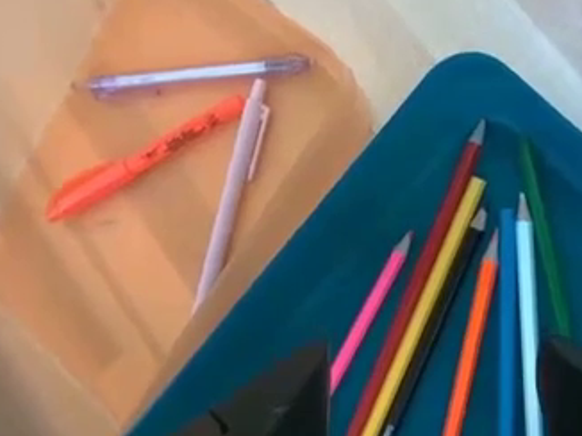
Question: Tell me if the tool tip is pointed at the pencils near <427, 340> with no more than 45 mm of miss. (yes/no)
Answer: no

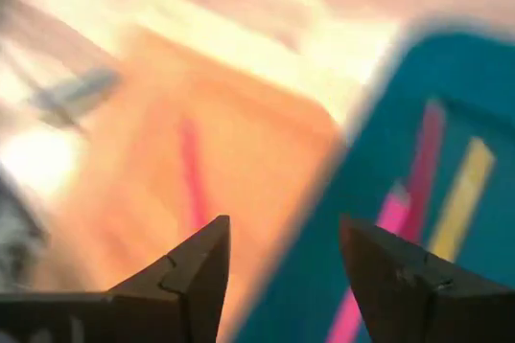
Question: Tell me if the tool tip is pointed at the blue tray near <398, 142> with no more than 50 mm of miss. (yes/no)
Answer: no

